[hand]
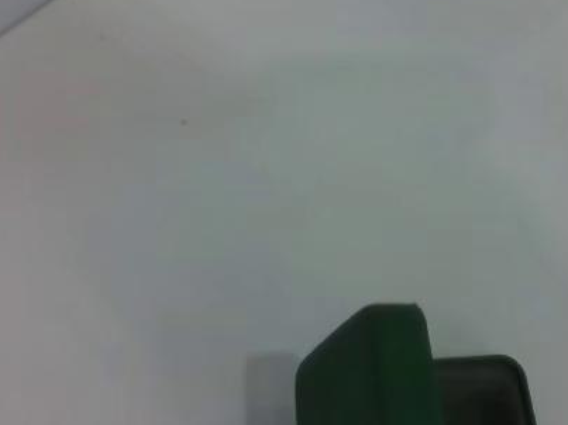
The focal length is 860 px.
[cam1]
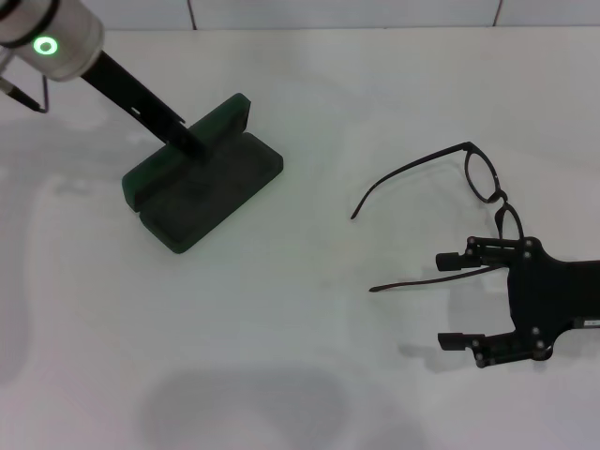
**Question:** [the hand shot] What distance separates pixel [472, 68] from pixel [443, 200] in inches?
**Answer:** About 2.6 inches

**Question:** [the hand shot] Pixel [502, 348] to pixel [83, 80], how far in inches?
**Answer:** About 7.5 inches

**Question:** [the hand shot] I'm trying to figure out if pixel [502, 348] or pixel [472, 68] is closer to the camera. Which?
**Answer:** Pixel [502, 348]

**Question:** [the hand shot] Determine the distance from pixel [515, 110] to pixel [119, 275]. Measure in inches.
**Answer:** About 6.8 inches

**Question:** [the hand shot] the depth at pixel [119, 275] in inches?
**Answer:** About 12.1 inches

